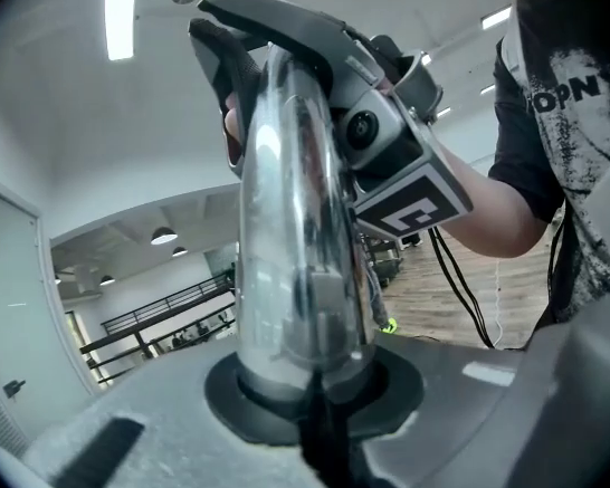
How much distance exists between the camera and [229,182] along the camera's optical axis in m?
1.963

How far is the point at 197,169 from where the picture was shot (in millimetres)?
1747

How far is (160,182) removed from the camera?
4.830ft

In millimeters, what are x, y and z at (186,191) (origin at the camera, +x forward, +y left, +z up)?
(1638, 1363, 603)

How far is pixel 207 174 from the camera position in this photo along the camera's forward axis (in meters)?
1.813

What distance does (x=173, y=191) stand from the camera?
1.554 metres

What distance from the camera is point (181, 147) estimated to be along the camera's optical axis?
1.650 meters

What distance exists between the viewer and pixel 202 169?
1.787 meters

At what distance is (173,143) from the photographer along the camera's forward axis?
1.593m

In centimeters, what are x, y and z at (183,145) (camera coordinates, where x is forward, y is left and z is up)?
(167.1, 154.0, 125.3)

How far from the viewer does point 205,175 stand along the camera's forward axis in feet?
5.890
